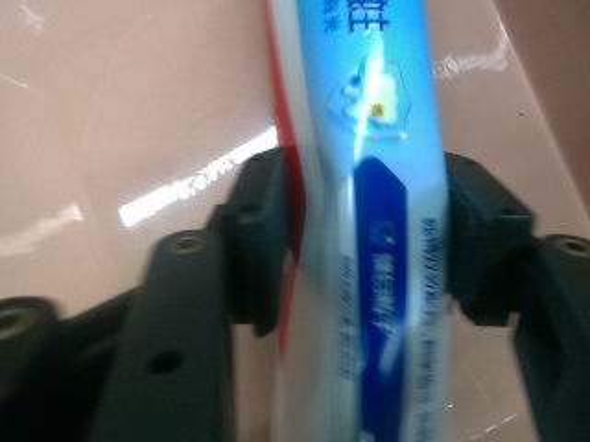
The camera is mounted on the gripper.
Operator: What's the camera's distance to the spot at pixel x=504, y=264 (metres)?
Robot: about 0.08 m
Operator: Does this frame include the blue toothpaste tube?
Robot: yes
